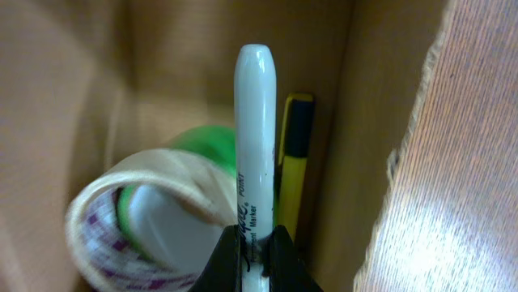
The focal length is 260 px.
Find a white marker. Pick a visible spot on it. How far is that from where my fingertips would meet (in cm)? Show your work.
Where the fingertips would meet: at (256, 240), depth ≈ 9.5 cm
White marker: at (254, 74), depth ≈ 6.6 cm
Ahead = object depth − fingertip depth = 6.6 − 9.5 = -2.9 cm
Right of the fingertips ≈ 0.0 cm
Down from the fingertips ≈ -5.2 cm
Straight-line distance = √(ahead² + right² + down²) = √((-2.9)² + 0.0² + (-5.2)²) = 6.0 cm
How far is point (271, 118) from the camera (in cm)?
7.1
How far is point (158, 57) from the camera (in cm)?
16.5
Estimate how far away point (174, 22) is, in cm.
15.5
